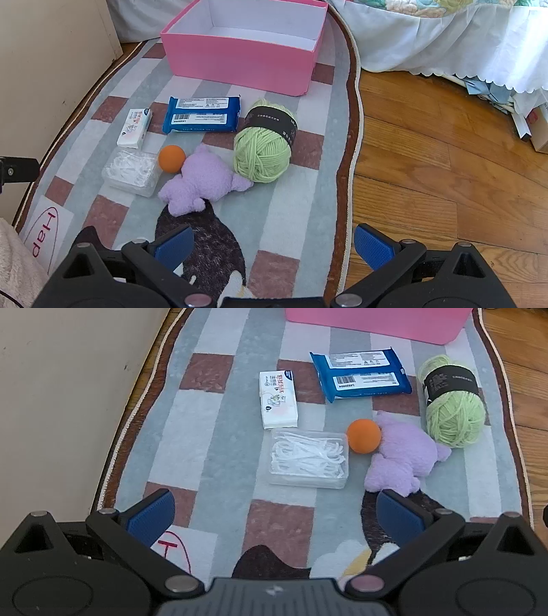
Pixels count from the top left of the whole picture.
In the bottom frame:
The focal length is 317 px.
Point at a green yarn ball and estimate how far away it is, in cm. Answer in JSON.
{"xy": [453, 405], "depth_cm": 32.2}
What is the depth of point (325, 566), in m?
0.305
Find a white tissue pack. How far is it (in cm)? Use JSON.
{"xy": [278, 398], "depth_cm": 38.8}
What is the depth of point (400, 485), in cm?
32.6
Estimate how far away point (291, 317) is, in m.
0.476
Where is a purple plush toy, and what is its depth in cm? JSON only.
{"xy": [401, 456], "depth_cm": 34.4}
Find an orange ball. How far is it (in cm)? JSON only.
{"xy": [363, 435], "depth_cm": 35.7}
